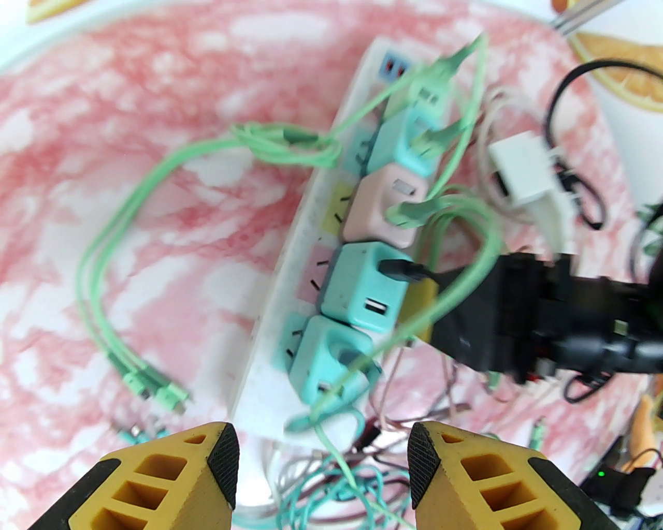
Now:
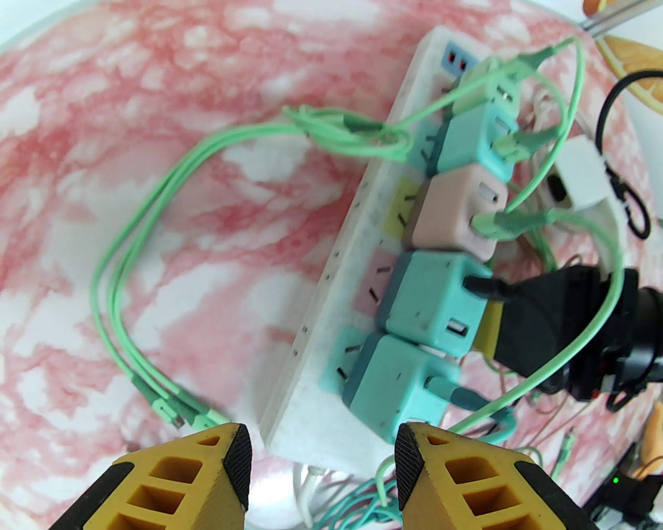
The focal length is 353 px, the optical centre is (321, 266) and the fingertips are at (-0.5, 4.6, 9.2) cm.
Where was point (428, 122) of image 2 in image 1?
[362, 129]
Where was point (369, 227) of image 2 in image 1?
[308, 227]
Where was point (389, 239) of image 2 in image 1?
[327, 236]
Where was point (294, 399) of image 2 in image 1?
[251, 378]
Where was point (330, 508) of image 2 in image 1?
[295, 483]
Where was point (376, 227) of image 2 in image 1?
[315, 226]
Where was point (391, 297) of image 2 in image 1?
[326, 285]
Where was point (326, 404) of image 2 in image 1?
[278, 381]
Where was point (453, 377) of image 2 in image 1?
[366, 345]
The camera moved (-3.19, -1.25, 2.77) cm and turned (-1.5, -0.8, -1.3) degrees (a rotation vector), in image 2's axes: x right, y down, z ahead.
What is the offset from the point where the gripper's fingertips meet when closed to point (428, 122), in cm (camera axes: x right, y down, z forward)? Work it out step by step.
In image 1: (362, 129)
Lens distortion: too large to triangulate
Depth by eye ~ 18.5 cm
Right of the camera ~ 6.2 cm
Down from the camera ~ -8.4 cm
Offset = (right, down, depth) - fingertips = (6.2, -8.4, 18.5) - (-0.5, 4.6, 9.2) = (6.7, -13.0, 9.3) cm
Between the fingers? no
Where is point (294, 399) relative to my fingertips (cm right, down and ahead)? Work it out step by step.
In image 1: (251, 378)
Lens distortion: too large to triangulate
Depth by eye ~ 16.0 cm
Right of the camera ~ -1.3 cm
Down from the camera ~ 6.4 cm
Offset = (right, down, depth) - fingertips = (-1.3, 6.4, 16.0) - (-0.5, 4.6, 9.2) = (-0.8, 1.8, 6.8) cm
Between the fingers? no
